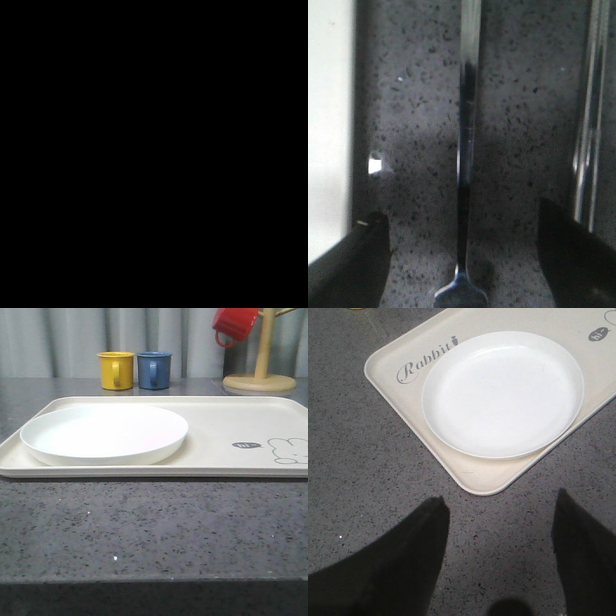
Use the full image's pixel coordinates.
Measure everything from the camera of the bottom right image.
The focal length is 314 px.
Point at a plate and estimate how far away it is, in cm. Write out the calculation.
Pixel: (502, 392)
Endpoints: (421, 401), (583, 388)
Span in pixels = sqrt((583 - 421)^2 + (401 - 388)^2) = 163 px
Actual span: about 18.2 cm
Depth = focal length * actual span / span in pixels = 314 * 18.2 / 163 = 35.1 cm
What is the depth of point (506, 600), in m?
0.26
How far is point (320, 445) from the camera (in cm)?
37.0
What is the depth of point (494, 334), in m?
0.40
